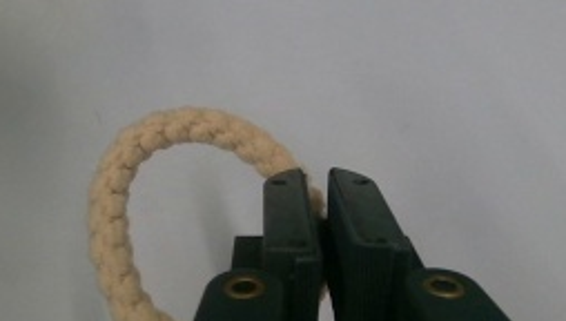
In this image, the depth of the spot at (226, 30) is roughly 0.207 m.
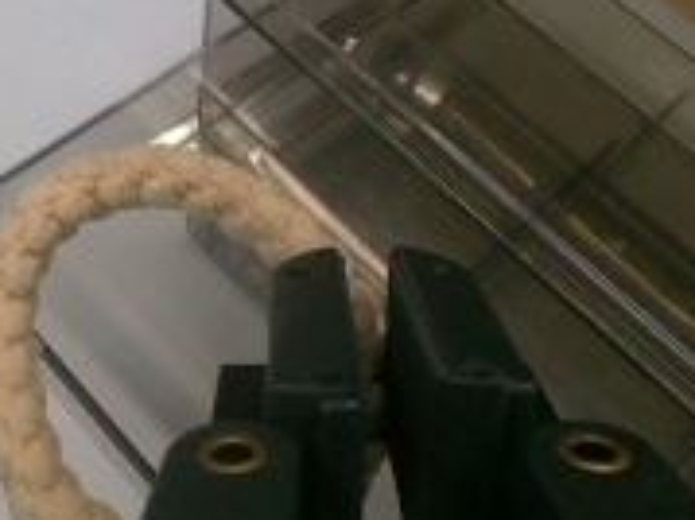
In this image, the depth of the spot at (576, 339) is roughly 0.169 m.
